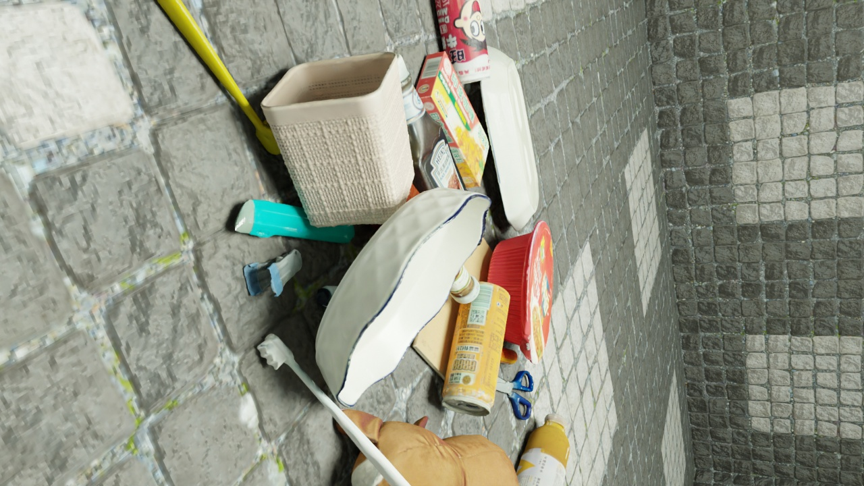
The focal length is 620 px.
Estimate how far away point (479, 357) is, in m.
0.682
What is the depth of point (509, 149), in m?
0.867
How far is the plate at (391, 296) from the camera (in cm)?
51.8
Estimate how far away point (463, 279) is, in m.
0.615
